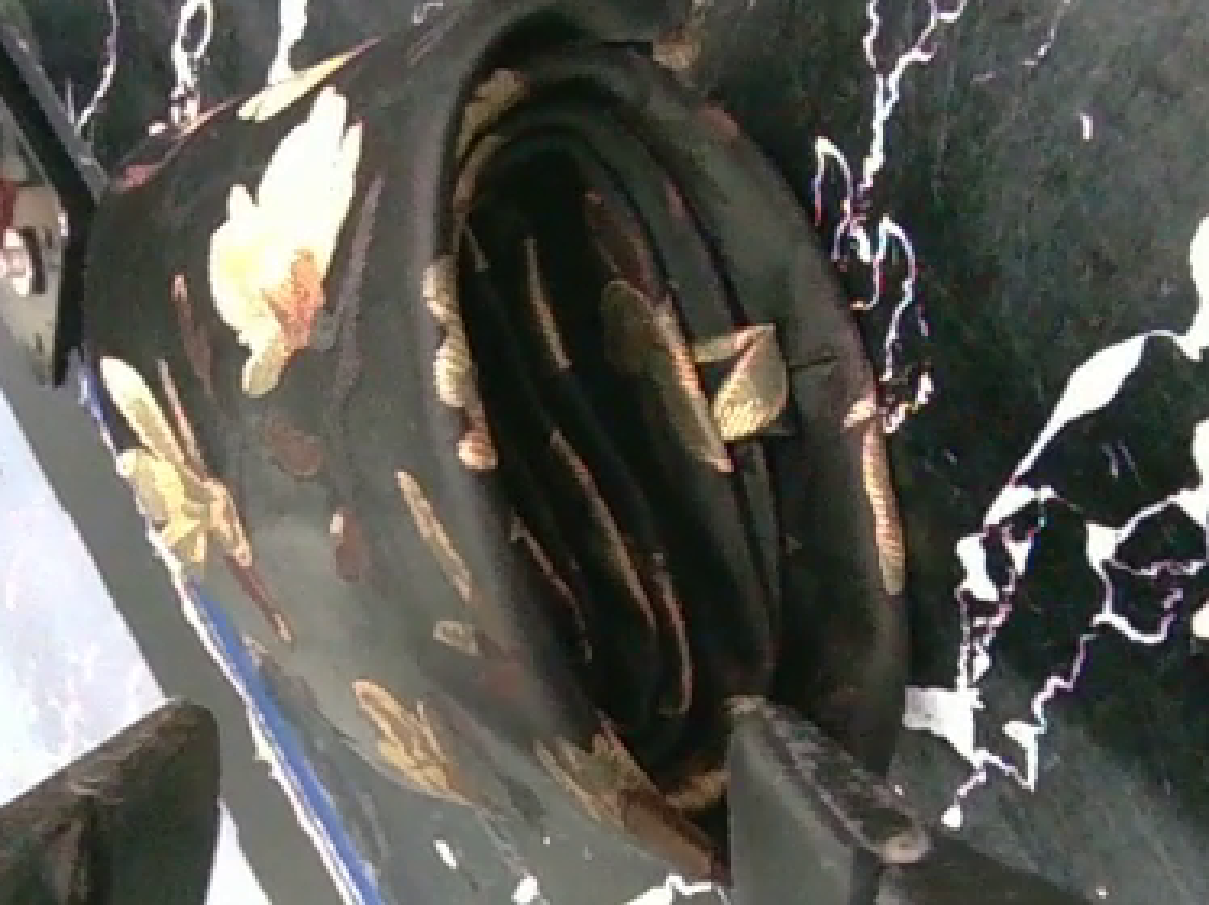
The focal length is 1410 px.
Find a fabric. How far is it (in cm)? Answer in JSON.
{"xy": [350, 460], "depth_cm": 14.4}
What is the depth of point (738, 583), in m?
0.18
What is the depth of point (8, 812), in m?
0.11
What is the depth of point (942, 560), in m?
0.17
